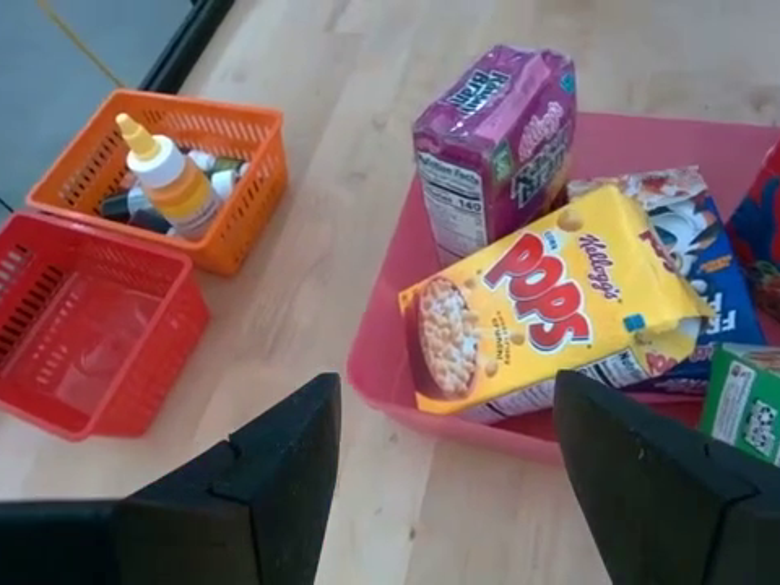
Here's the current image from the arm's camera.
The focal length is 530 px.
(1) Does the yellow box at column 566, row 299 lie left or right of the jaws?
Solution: right
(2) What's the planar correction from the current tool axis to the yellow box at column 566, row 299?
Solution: right 0.062 m, down 0.022 m
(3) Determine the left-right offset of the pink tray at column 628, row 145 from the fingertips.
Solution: right 0.119 m
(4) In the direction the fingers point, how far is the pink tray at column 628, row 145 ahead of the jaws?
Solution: 0.210 m
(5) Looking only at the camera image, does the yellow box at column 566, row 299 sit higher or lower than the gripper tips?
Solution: higher
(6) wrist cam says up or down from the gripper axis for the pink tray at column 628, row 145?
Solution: up
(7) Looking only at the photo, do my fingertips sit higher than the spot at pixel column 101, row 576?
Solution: yes
